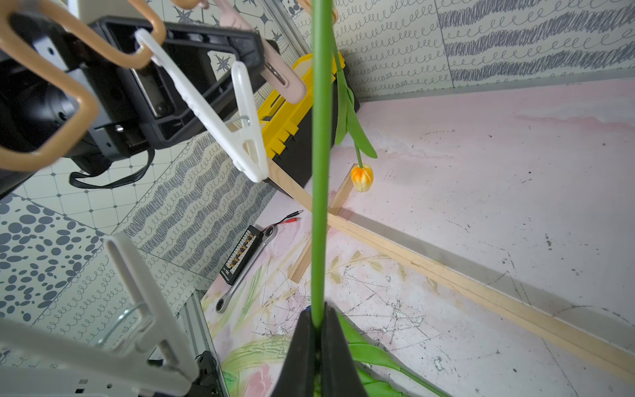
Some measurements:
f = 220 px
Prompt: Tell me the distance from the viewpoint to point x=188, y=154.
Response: 22.4 inches

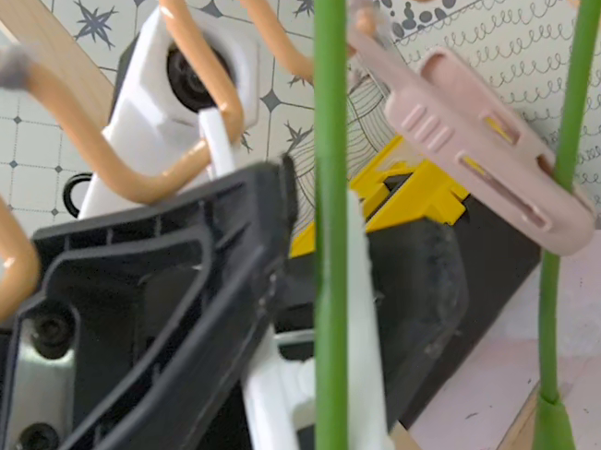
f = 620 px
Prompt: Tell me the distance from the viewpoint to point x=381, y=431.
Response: 4.1 inches

